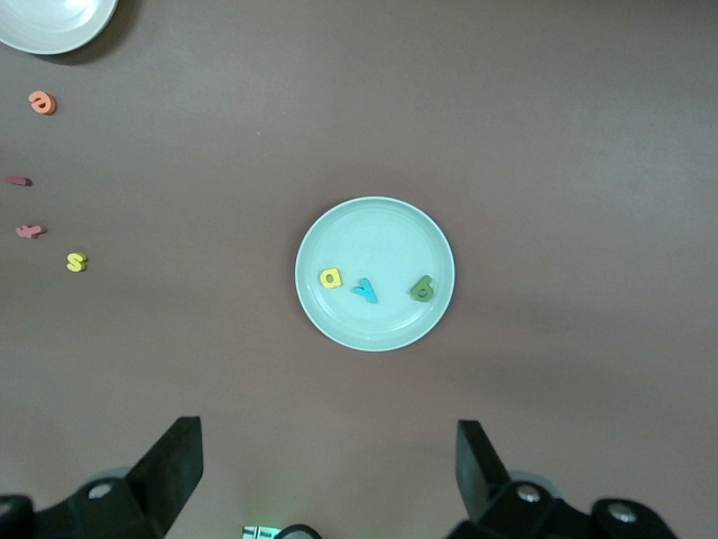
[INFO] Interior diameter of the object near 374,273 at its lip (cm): 19
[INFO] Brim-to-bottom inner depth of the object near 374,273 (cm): 2
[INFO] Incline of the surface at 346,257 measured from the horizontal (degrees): 2
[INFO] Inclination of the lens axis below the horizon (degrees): 77
